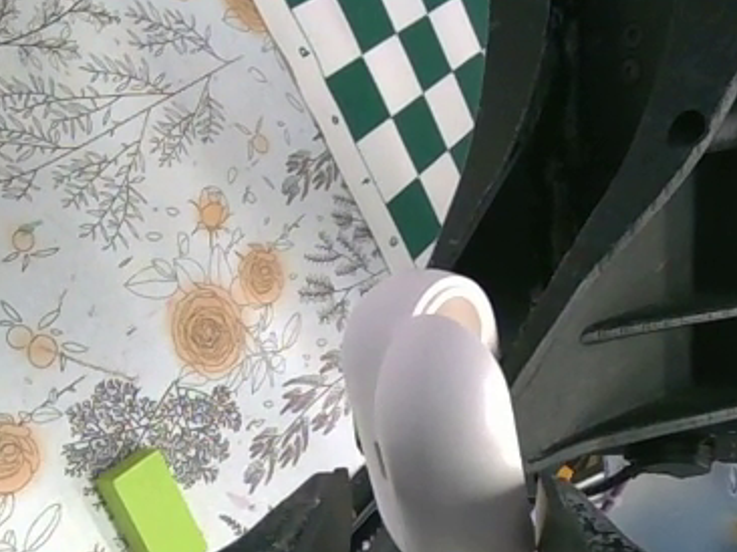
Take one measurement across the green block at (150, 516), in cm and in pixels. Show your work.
Real span ≈ 2.8 cm
Opposite edges: (119, 533), (183, 500)
Span in pixels = √((183 - 119)² + (533 - 500)²) = 72 px
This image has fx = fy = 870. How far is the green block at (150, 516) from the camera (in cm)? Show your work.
Depth = focal length · real span / span in pixels = 870 · 2.8 / 72 = 33.8 cm
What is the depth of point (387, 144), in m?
0.490
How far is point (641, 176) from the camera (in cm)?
17.1
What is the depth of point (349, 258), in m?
0.463
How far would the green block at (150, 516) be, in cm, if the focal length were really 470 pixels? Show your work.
Depth = focal length · real span / span in pixels = 470 · 2.8 / 72 = 18.3 cm
